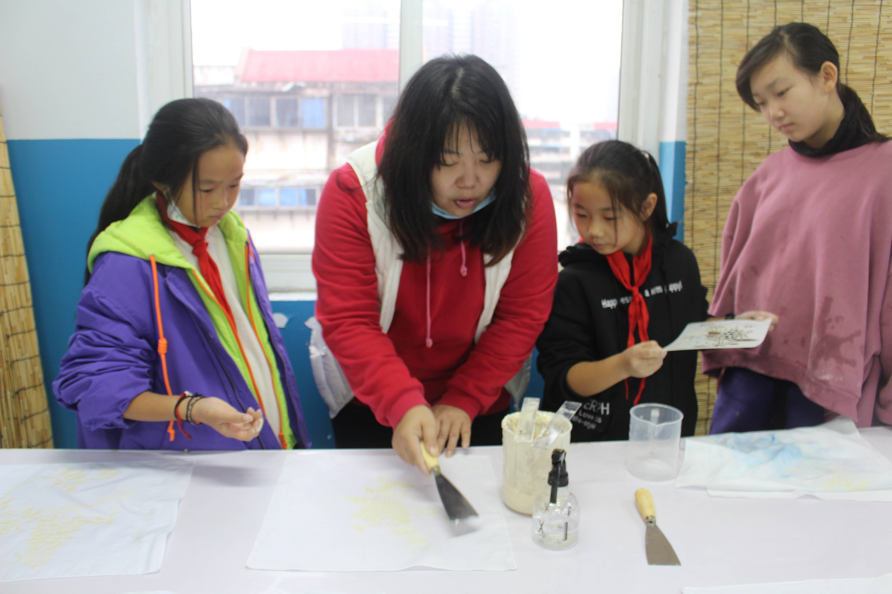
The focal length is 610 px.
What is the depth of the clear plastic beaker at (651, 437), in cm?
105.7
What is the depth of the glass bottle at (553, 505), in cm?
84.6
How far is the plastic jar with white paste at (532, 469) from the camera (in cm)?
91.4
